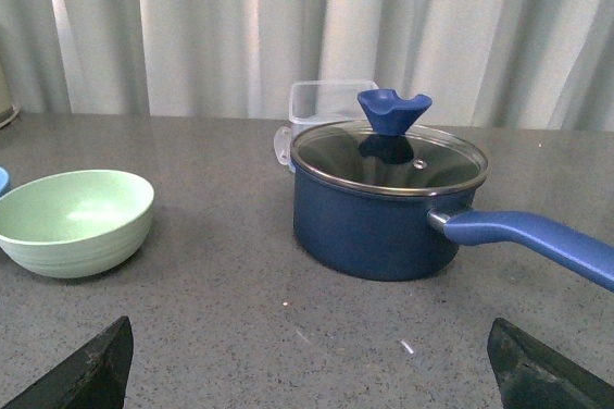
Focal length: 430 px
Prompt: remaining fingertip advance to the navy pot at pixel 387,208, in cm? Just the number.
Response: 21.6

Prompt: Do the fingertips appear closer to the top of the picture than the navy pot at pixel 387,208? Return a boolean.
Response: false

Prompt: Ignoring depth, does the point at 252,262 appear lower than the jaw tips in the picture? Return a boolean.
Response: false

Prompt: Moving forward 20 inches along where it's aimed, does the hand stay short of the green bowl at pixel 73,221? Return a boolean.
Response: false

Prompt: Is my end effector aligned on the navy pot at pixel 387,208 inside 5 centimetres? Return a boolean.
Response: false

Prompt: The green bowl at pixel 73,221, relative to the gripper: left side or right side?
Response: left

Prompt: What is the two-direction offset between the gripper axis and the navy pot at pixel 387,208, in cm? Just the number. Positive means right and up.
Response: 8.2, -7.8

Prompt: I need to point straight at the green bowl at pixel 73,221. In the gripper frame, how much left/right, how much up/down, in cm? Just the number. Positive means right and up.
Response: -20.0, -13.4

